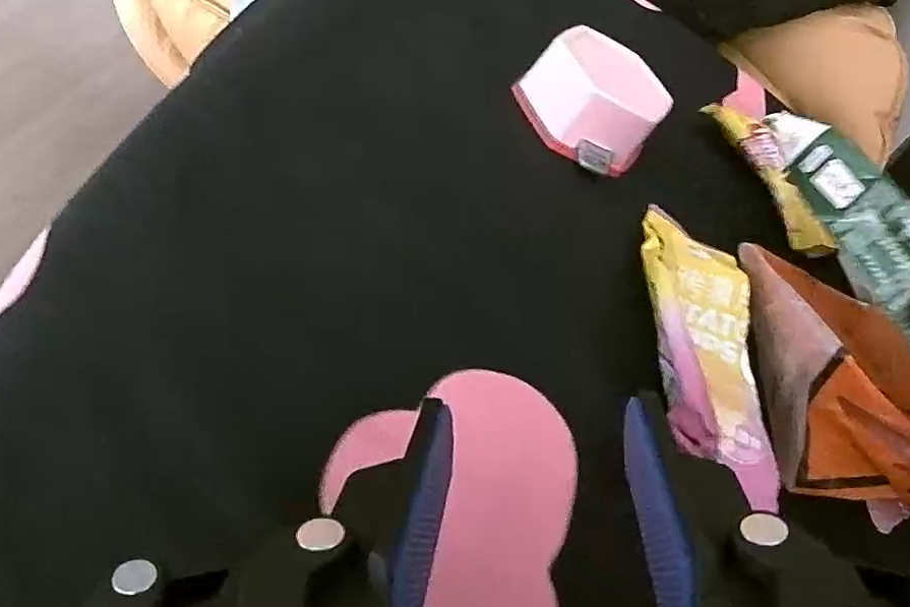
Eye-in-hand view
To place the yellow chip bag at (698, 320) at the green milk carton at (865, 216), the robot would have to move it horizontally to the right in the image.
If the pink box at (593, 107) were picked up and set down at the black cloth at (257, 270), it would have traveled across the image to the left.
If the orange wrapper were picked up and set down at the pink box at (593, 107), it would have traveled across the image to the left.
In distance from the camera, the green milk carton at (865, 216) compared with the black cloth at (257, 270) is farther.
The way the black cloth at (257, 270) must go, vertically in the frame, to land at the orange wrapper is down.
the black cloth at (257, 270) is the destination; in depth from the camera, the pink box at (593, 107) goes closer
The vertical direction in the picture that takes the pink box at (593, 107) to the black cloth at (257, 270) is down.
